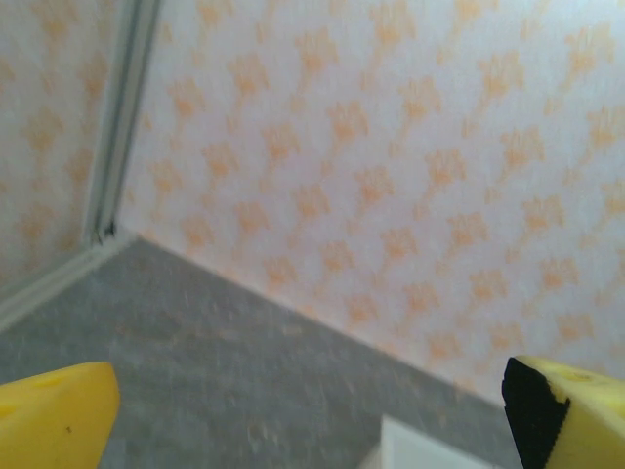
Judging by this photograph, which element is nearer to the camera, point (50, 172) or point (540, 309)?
point (50, 172)

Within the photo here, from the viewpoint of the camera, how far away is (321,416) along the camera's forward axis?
0.446 m

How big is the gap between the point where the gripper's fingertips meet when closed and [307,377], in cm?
42.2

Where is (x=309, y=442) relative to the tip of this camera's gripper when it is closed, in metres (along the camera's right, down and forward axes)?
(0.000, 0.188, 0.318)

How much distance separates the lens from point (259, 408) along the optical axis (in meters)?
0.422

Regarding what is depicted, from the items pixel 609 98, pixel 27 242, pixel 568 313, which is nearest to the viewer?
pixel 609 98

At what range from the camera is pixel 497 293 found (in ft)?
1.832

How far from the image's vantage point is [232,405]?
412 mm

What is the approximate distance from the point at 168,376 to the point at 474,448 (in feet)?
1.308

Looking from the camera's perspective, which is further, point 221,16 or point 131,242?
point 131,242

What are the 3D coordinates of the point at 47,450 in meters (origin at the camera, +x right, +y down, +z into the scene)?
(-0.047, 0.039, 0.069)

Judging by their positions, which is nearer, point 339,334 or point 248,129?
point 248,129

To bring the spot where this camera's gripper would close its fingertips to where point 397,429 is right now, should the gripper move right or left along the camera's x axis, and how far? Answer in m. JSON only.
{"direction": "right", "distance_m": 0.087}

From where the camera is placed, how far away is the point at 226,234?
0.598m

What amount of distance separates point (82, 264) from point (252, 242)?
0.233 metres

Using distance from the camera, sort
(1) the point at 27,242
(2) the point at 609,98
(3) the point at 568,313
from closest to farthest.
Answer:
(2) the point at 609,98 → (1) the point at 27,242 → (3) the point at 568,313

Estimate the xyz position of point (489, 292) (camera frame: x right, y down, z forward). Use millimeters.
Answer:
(267, 84, 560)

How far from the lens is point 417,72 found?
46.9 centimetres

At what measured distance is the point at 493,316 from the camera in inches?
22.52

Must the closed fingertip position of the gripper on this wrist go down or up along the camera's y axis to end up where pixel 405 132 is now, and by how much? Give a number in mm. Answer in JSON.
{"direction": "up", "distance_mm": 168}

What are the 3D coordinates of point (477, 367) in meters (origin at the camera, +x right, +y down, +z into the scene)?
(0.270, 0.211, 0.609)

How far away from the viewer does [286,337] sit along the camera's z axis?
0.537 m

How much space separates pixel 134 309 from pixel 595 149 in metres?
0.600

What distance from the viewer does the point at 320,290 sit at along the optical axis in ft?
1.985

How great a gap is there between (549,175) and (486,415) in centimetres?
35.5

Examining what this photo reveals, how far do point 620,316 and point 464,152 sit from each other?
1.085 feet

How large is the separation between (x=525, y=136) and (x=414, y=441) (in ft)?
1.243
